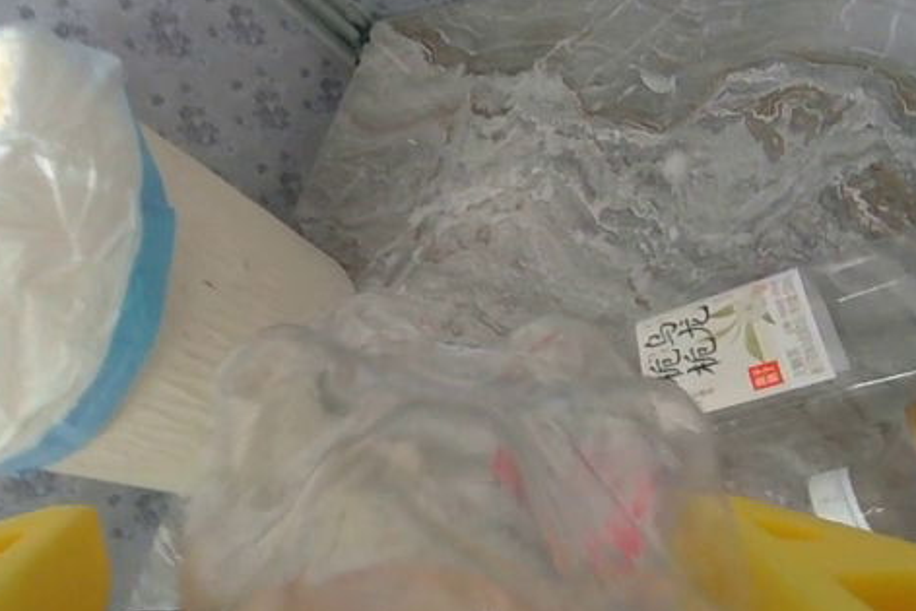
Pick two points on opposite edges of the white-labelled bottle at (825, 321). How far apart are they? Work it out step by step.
Physical size ≈ 7.4 cm
Opposite edges: (807, 266), (854, 406)
Size in the image = √((854 − 807)² + (406 − 266)²) = 148 px
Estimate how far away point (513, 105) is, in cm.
58.6
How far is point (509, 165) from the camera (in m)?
0.562
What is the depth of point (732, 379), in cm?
33.8
